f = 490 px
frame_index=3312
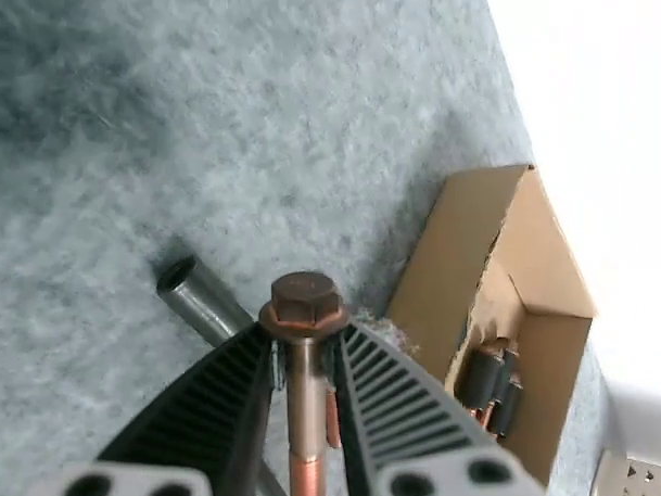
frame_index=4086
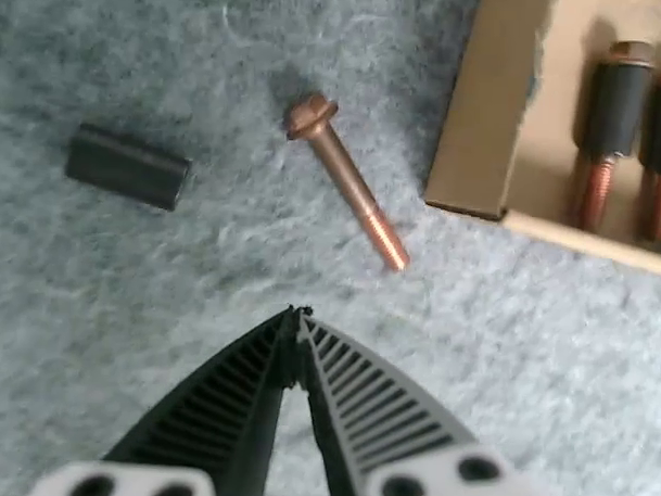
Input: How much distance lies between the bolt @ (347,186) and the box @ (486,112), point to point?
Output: 0.053 meters.
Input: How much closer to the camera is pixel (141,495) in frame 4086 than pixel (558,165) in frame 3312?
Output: 0.334 meters.
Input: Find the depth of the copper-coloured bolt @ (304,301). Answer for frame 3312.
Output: 0.106 meters.
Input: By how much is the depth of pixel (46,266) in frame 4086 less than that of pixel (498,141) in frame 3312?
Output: 0.194 meters.
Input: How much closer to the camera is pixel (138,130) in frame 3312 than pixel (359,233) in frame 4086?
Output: 0.025 meters.
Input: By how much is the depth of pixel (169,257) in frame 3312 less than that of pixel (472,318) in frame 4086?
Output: 0.038 meters.
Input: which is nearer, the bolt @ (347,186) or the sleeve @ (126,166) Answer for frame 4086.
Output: The sleeve.
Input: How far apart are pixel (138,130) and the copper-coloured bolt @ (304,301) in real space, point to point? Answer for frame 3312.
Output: 0.099 meters.
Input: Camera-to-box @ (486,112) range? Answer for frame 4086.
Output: 0.166 meters.
